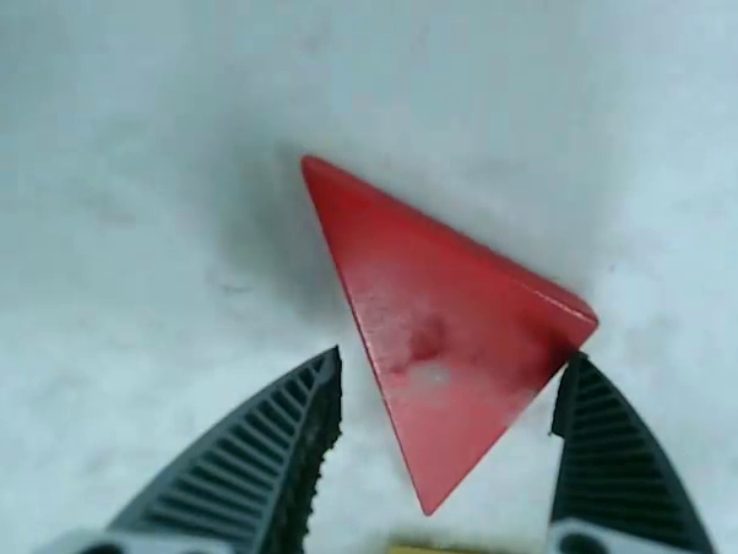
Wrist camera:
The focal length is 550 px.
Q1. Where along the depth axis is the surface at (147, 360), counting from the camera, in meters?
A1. 0.132 m.

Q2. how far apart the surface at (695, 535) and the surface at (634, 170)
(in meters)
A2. 0.065 m.

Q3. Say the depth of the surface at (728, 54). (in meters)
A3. 0.098 m.

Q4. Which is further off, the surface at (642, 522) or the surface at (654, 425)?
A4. The surface at (654, 425).

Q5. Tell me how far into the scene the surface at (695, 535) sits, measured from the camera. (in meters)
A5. 0.078 m.

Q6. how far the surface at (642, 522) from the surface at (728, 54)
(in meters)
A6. 0.081 m.

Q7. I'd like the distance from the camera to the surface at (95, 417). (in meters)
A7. 0.141 m.

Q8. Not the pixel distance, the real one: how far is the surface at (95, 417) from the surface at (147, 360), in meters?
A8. 0.024 m.

